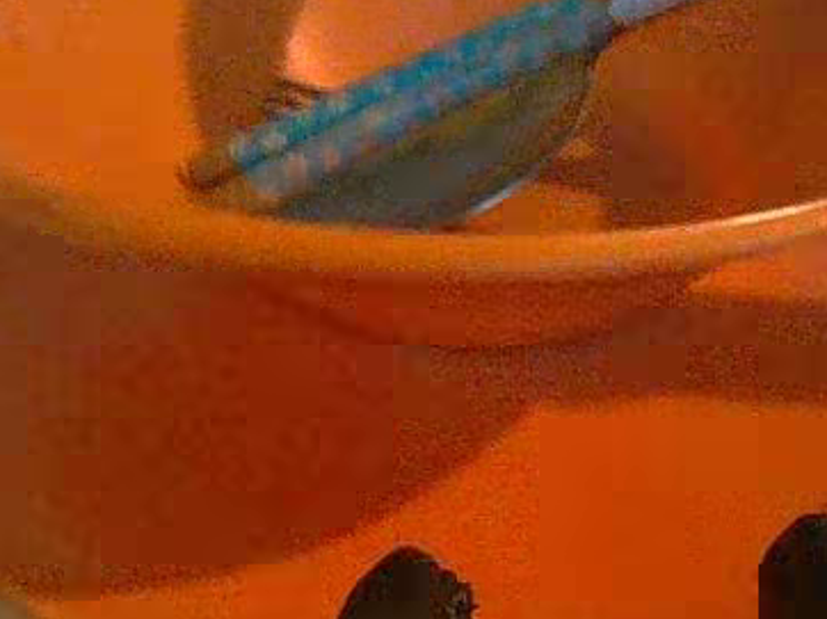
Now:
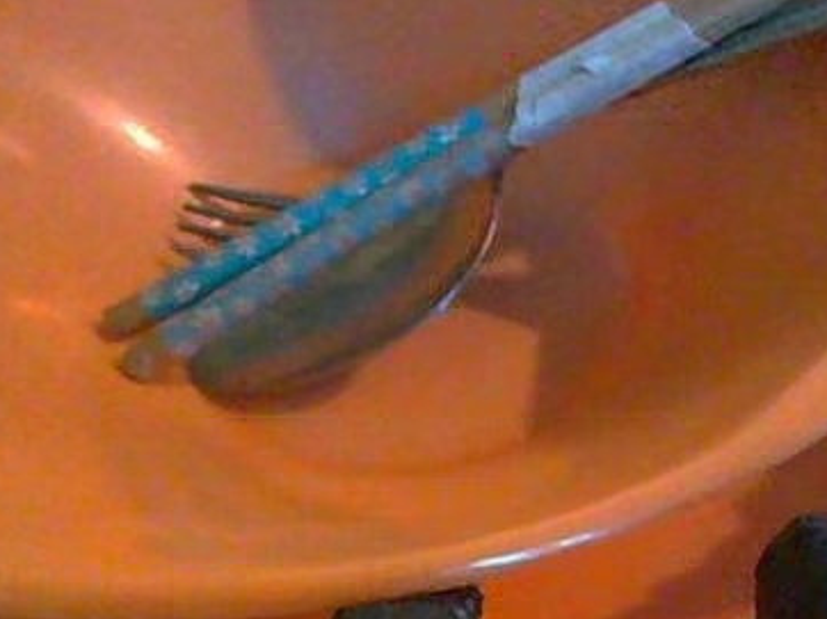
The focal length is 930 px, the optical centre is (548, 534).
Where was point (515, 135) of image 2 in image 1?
moved
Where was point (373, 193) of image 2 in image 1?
moved
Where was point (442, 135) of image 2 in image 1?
moved
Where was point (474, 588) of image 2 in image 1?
on the gripper
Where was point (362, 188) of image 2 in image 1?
moved
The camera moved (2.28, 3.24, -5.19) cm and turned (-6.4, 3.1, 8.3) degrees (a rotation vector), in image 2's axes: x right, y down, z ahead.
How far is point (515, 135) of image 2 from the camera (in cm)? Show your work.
Match in image 1: it moved, so can't triangulate
Depth by eye ~ 14.6 cm
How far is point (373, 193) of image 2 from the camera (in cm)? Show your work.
Match in image 1: it moved, so can't triangulate
Depth by eye ~ 15.0 cm
